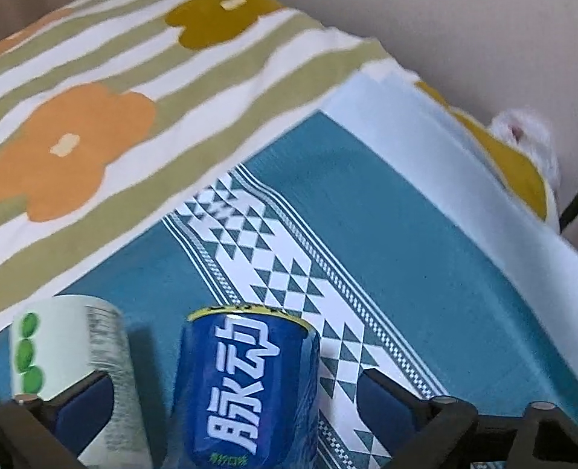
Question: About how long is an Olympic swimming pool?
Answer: 50 metres

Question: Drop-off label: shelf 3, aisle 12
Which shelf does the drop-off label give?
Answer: The drop-off label gives shelf 3.

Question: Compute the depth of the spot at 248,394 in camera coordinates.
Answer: 6.2 inches

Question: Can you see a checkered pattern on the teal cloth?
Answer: Yes, there is a checkered pattern on the teal cloth.

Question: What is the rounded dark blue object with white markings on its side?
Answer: A can or cup-like container

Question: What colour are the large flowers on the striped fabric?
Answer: The large flowers are orange.

